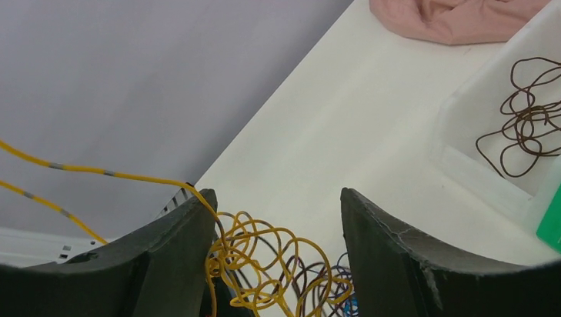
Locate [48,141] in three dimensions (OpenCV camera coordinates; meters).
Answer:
(-0.421, -0.031, 0.598)

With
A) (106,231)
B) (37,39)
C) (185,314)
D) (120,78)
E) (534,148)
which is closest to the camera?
(185,314)

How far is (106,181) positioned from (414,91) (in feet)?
1.958

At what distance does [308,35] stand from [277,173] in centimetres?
35.7

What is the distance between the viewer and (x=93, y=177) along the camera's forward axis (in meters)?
0.657

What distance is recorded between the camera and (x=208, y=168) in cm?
76.1

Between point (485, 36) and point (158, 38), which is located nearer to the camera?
point (485, 36)

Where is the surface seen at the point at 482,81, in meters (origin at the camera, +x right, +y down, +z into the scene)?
(0.191, -0.073, 0.313)

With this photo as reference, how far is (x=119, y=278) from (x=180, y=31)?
64.0cm

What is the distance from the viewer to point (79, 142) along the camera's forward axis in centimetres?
62.2

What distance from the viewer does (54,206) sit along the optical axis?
647 millimetres

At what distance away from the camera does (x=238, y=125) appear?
0.752 meters

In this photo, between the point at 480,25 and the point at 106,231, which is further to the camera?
the point at 106,231

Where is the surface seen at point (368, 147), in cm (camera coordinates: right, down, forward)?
(12.1, -1.5, 46.0)

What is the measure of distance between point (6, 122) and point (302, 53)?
57.8 centimetres

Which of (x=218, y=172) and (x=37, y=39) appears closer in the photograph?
(x=37, y=39)

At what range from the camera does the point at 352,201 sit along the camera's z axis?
127mm

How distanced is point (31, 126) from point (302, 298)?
545 mm

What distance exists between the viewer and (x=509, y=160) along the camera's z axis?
0.327m

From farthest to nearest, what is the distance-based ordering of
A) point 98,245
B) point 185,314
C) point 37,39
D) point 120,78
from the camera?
1. point 120,78
2. point 37,39
3. point 98,245
4. point 185,314

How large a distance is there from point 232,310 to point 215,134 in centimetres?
39.5

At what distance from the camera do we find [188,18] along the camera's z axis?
2.032ft

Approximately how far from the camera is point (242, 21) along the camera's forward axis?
0.666 m
